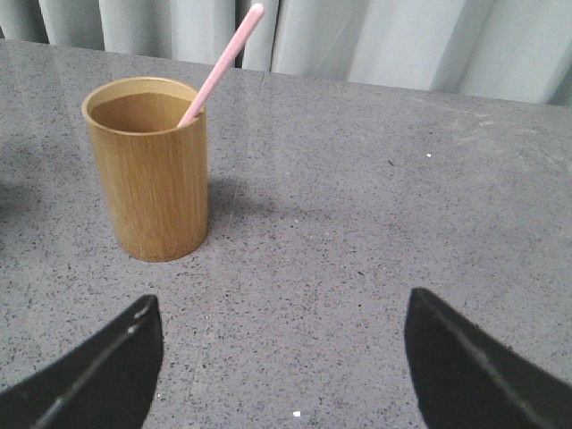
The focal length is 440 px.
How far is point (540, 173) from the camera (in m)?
0.522
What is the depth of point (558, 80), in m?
0.637
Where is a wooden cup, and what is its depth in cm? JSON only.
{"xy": [152, 161], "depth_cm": 29.6}
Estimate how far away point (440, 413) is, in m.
0.094
